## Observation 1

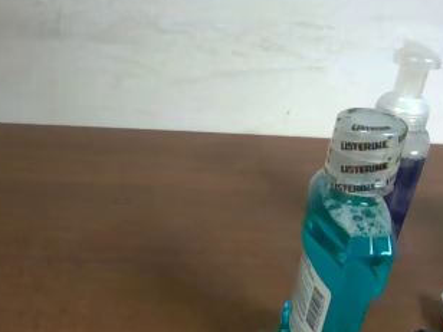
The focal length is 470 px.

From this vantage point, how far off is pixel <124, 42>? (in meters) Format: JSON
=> {"value_m": 0.577}
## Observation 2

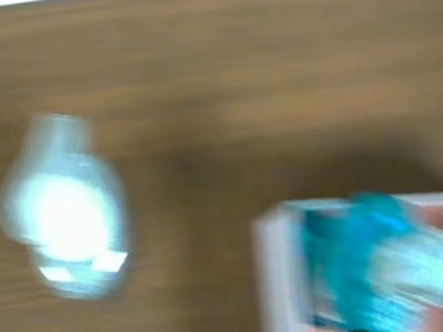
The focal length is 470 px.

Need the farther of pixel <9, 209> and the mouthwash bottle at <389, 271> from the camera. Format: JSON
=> {"value": "pixel <9, 209>"}
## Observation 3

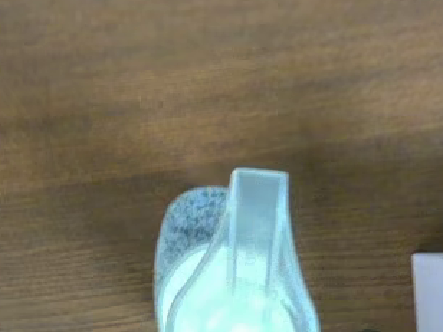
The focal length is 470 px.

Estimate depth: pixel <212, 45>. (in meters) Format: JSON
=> {"value_m": 0.289}
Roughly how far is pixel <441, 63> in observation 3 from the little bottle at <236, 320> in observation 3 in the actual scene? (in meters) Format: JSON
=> {"value_m": 0.256}
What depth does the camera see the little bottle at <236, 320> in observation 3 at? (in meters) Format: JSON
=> {"value_m": 0.104}
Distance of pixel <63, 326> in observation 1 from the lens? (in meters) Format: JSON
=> {"value_m": 0.307}
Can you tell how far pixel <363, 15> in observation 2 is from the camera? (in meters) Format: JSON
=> {"value_m": 0.426}
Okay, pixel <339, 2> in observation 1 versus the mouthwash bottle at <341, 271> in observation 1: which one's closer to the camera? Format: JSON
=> {"value": "mouthwash bottle at <341, 271> in observation 1"}
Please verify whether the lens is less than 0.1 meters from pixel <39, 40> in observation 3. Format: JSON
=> {"value": false}
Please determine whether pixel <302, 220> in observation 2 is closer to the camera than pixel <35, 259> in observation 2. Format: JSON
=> {"value": true}
